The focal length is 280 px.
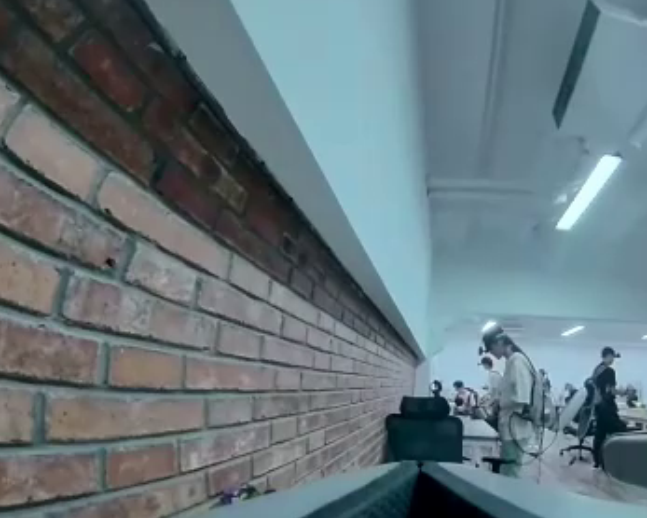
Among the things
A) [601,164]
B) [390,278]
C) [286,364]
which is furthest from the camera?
[601,164]

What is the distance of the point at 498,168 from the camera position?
95.67 inches

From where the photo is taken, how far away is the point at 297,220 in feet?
2.309

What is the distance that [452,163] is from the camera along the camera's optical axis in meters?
2.514

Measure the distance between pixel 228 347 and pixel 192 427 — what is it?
0.462 feet

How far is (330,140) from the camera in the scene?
1.703ft

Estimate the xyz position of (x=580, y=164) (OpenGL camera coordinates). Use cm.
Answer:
(214.5, 99.1, -182.9)

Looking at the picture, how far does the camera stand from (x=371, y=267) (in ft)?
2.721

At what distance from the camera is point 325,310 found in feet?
2.765

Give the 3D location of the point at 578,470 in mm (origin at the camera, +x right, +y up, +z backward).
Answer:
(3127, -2663, -1920)

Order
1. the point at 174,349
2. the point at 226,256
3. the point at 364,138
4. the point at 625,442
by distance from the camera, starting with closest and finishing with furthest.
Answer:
the point at 625,442
the point at 174,349
the point at 226,256
the point at 364,138

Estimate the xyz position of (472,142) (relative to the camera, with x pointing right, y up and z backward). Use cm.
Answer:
(122.7, 109.2, -223.9)

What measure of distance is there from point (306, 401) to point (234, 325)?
0.348 metres

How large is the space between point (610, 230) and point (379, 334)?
3531 mm

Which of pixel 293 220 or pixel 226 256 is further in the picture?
pixel 293 220

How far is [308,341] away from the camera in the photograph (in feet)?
2.429

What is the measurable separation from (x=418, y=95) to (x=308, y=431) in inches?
77.34

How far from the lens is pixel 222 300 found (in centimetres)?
47.9

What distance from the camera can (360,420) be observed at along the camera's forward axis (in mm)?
1111

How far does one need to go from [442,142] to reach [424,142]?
0.304m

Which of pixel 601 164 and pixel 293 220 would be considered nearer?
pixel 293 220

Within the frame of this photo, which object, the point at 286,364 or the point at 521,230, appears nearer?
the point at 286,364

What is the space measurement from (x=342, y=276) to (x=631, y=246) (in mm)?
4258
